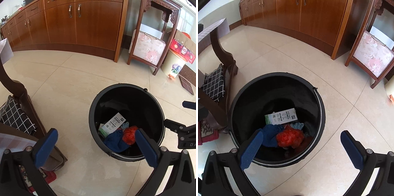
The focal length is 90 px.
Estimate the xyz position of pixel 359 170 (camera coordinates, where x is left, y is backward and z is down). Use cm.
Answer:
(-33.1, -28.7, 38.0)

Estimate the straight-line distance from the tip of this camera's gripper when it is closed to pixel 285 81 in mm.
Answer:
175

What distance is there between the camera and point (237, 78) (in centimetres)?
58.2

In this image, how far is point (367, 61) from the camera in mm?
479

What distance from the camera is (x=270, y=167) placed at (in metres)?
0.14

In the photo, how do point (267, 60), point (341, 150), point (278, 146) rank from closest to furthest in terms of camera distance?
point (278, 146), point (341, 150), point (267, 60)

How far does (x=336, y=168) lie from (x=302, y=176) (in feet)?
0.54

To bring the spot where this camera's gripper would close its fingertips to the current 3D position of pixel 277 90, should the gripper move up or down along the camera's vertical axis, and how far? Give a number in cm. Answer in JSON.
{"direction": "up", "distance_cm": 7.0}

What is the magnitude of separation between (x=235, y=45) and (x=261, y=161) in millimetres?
1339

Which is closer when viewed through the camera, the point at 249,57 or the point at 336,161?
the point at 336,161

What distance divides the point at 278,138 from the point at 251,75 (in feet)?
1.62

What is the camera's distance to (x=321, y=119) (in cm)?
18.8

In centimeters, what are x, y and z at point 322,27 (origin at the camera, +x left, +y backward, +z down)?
(-19.0, -53.5, -54.1)

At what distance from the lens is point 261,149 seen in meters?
0.23

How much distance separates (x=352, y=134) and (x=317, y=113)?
32.9cm

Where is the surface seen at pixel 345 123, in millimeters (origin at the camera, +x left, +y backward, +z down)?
(-262, -423, 134)

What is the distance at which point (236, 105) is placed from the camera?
21.7cm

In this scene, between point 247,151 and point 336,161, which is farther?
point 336,161

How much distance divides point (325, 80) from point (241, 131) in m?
0.52

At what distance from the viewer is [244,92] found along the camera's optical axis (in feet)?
0.77

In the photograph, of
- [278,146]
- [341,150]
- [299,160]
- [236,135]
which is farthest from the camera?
[341,150]

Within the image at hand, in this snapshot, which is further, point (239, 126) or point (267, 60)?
point (267, 60)

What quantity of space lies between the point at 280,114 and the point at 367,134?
0.49 metres

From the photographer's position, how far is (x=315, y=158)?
346 millimetres

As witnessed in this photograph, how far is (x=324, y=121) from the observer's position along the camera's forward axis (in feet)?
0.62

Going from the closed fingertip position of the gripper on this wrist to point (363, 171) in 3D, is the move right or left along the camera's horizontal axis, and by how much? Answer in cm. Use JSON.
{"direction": "right", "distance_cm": 3.6}

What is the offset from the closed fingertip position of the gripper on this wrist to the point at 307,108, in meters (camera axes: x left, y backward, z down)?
(-0.027, -0.175, -0.011)
